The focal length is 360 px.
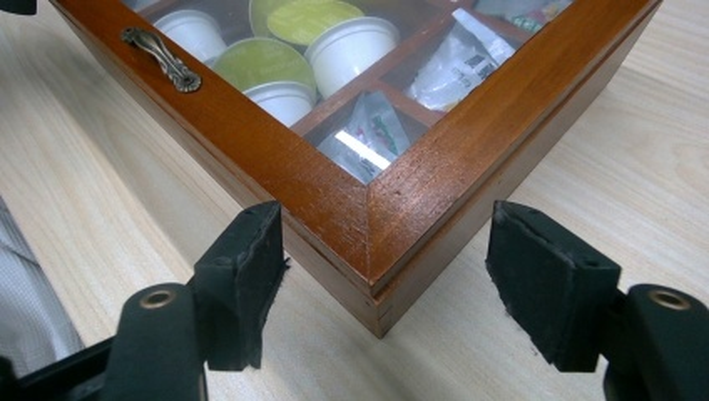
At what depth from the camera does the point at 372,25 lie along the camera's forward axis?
0.168 meters

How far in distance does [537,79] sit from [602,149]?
88 millimetres

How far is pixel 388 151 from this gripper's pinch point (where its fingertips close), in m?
0.028

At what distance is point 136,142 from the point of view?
211 mm

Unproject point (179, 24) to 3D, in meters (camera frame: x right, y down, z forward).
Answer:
(-0.088, -0.089, 0.182)

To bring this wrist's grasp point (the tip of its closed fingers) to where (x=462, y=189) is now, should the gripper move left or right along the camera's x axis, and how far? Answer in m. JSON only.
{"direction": "right", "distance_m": 0.022}

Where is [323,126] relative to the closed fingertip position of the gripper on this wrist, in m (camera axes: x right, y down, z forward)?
(-0.020, -0.034, 0.024)

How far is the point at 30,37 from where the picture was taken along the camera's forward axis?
0.916 feet

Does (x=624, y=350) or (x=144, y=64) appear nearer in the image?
(x=624, y=350)

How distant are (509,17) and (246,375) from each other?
0.189 m

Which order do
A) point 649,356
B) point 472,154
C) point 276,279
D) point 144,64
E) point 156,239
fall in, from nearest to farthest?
point 649,356 < point 276,279 < point 472,154 < point 144,64 < point 156,239

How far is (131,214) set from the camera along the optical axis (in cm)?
18.5

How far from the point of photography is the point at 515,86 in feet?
0.408

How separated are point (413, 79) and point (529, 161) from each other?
60 mm

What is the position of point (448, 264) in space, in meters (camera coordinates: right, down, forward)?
(0.041, 0.028, 0.156)

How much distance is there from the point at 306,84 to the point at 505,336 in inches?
5.10

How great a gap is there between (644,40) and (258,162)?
0.253 metres

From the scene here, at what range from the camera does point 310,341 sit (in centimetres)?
14.5

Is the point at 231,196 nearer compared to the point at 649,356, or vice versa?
the point at 649,356

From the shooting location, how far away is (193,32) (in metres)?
0.183

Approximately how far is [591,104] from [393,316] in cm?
16.6

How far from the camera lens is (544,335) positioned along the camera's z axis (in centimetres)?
7.3

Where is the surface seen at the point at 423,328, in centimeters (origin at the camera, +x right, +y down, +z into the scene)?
(2.8, 5.1, 14.5)

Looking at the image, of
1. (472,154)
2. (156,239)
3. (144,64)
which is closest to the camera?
(472,154)

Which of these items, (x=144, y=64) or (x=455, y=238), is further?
(x=144, y=64)

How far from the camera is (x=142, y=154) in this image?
206 millimetres

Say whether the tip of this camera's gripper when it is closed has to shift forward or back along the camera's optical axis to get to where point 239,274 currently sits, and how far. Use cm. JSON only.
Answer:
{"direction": "back", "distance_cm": 4.5}
